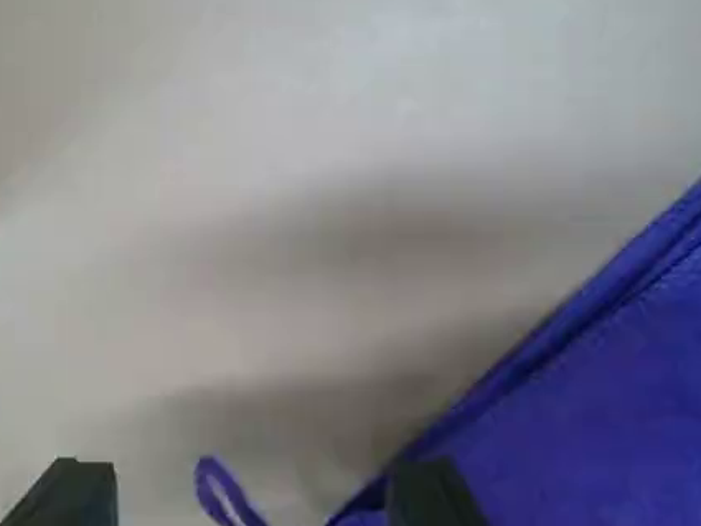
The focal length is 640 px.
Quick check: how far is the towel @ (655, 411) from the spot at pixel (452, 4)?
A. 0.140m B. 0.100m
A. 0.140m
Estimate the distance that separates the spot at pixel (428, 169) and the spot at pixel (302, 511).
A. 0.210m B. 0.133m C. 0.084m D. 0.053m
B. 0.133m
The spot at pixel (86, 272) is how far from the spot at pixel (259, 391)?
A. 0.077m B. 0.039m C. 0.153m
A. 0.077m
